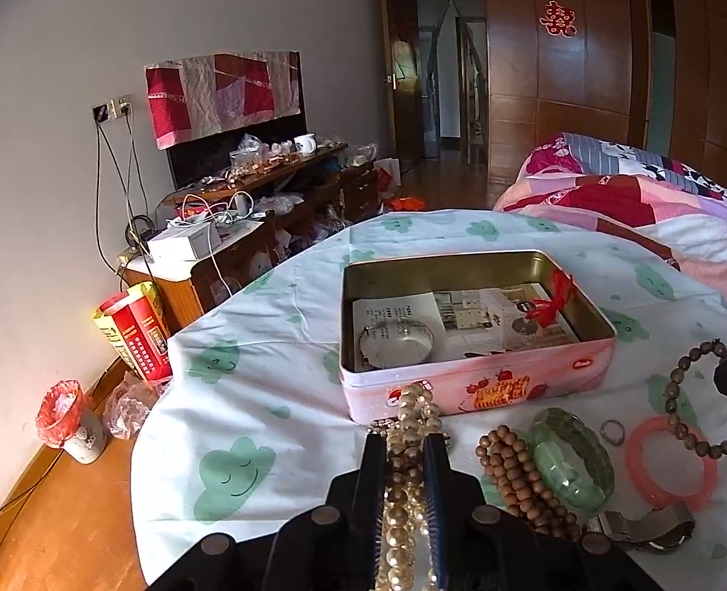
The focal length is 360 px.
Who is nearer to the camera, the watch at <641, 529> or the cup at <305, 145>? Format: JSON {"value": "watch"}
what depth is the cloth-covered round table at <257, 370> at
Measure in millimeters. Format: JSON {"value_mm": 280}
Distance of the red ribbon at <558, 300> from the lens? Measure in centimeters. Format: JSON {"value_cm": 29.0}
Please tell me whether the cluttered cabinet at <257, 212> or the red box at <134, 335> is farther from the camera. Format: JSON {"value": "cluttered cabinet"}
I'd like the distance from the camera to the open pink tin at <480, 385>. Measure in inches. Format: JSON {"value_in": 8.7}
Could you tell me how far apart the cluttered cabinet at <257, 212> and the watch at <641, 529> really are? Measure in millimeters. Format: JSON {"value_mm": 1411}
